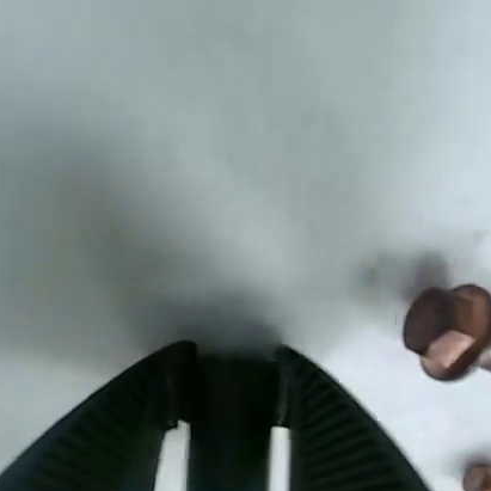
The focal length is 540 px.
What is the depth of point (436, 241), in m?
0.127
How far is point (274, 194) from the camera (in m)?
0.122
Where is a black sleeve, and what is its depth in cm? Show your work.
Pixel: (227, 459)
Edge pixels: (191, 440), (269, 448)
Size in the image = sqrt((269 - 191)**2 + (448 - 440)**2) = 78 px
True size ~ 1.9 cm
Distance = focal length * true size / size in the image = 540 * 1.9 / 78 = 13.2 cm
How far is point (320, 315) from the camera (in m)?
0.135
